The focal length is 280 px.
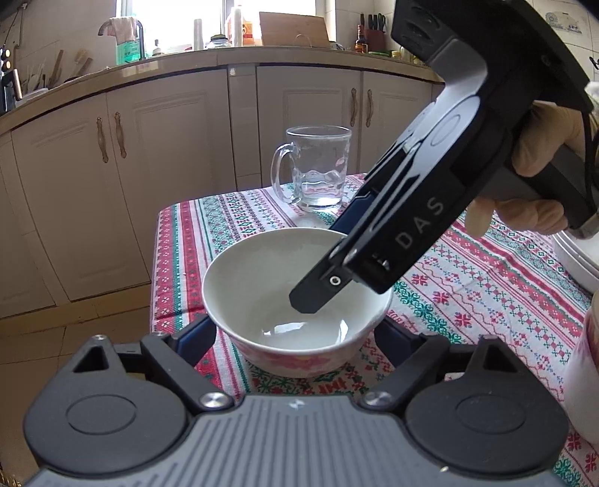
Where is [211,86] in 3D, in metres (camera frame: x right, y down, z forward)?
(-0.250, -0.482, 0.681)

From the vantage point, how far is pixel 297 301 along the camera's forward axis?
145 mm

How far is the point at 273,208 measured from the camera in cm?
35.4

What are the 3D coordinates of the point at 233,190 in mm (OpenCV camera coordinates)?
(-207, -202, 882)

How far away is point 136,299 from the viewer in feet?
3.019

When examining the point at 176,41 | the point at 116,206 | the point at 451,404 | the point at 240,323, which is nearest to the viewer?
the point at 451,404

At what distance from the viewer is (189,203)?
1.229 ft

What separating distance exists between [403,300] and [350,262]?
0.130m

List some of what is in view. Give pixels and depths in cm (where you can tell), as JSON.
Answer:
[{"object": "patterned tablecloth", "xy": [487, 285], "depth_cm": 21.3}, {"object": "glass mug", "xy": [316, 169]}, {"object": "white bowl", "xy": [277, 296], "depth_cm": 19.6}]

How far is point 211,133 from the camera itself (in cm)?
76.0

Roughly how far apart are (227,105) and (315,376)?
2.649 feet

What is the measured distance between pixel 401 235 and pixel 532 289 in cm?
23.1

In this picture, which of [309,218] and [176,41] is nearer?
[309,218]

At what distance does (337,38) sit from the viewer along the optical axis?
111.9 centimetres

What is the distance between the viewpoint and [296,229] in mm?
196

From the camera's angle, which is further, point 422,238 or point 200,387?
point 422,238

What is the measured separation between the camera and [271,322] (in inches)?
7.42

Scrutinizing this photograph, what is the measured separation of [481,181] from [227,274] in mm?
150
